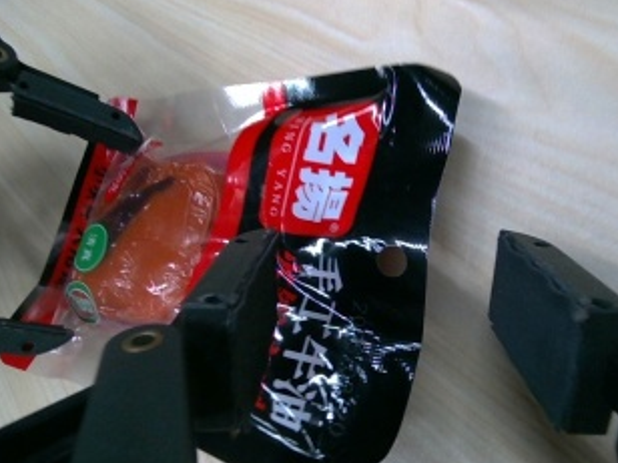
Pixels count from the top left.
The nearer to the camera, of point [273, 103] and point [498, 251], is point [498, 251].
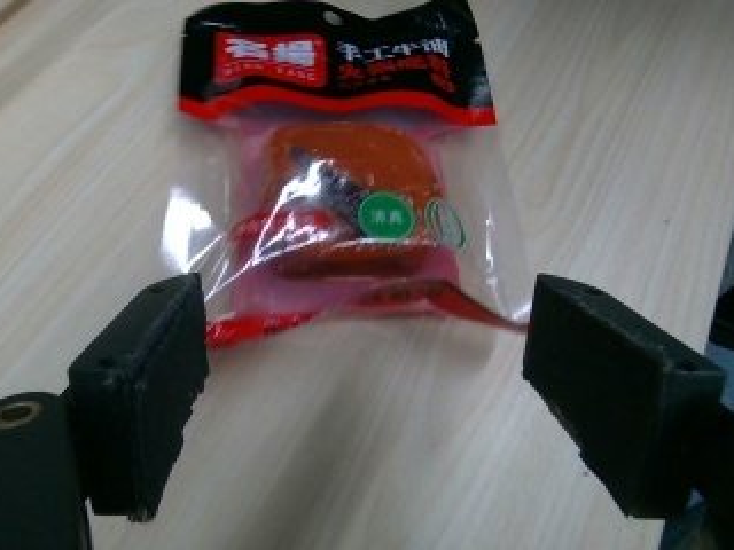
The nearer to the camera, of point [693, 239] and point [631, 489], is point [631, 489].
